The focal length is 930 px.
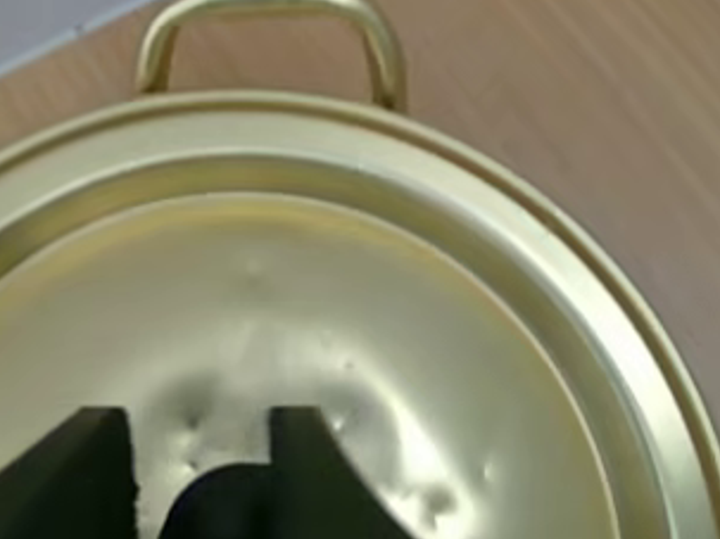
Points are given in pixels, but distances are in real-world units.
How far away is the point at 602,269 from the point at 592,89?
11.5cm

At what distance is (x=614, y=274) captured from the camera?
0.581 ft

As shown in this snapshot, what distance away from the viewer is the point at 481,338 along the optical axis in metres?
0.175

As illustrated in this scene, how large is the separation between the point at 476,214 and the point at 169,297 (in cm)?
6.0

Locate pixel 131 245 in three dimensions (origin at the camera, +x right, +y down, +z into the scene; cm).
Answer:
(-4.3, -0.5, 17.1)

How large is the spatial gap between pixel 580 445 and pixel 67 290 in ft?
0.320

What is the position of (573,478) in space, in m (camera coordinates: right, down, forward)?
(0.038, 0.037, 0.169)

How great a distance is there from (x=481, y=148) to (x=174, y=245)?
0.123 meters

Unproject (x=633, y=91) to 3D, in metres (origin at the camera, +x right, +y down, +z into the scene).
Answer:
(0.081, -0.053, 0.277)

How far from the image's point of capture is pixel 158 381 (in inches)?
6.44

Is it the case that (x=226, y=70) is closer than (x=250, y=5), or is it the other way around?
(x=250, y=5)

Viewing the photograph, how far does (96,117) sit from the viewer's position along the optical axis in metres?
0.174

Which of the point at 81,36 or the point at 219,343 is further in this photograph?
the point at 81,36

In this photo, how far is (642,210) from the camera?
0.871 feet

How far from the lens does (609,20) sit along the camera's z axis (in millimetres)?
284

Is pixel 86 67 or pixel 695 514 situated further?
pixel 86 67

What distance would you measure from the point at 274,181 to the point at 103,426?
0.071 metres

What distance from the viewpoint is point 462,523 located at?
16.4 centimetres

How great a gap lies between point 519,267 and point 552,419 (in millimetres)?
29

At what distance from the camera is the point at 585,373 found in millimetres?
175

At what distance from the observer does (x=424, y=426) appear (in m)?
0.168
